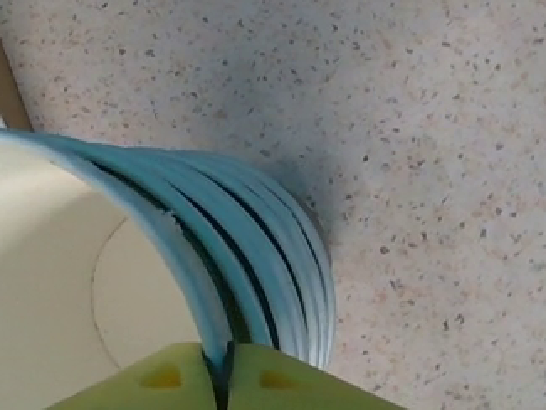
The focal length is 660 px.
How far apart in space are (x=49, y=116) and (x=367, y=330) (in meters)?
0.182

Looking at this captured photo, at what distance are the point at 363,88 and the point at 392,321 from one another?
0.332ft

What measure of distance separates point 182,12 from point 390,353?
179 millimetres

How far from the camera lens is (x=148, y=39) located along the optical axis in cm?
30.6

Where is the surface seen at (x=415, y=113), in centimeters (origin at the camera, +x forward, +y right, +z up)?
(28.6, 6.1, 4.0)

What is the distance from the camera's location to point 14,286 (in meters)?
0.164

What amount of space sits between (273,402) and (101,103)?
261 mm

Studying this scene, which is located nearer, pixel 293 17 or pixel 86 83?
pixel 293 17

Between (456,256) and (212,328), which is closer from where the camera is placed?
(212,328)

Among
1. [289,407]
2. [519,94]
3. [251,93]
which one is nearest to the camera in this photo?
[289,407]

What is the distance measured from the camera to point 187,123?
0.305m

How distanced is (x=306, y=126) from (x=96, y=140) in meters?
0.103

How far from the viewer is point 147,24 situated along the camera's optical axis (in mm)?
306

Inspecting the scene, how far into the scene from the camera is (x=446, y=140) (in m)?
0.284

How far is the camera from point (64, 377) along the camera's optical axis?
181mm

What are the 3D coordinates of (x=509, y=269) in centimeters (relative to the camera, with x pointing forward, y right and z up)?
(28.3, 9.7, -2.6)

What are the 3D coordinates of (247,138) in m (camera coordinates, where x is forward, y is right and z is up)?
(0.300, -0.012, 0.030)

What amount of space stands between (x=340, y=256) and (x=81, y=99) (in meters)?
0.144

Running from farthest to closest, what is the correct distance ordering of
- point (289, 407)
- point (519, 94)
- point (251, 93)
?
1. point (251, 93)
2. point (519, 94)
3. point (289, 407)

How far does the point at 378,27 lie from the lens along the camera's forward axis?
286mm

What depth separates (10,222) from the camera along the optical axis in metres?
0.151

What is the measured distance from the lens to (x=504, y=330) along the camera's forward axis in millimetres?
285

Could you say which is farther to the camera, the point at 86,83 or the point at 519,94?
the point at 86,83
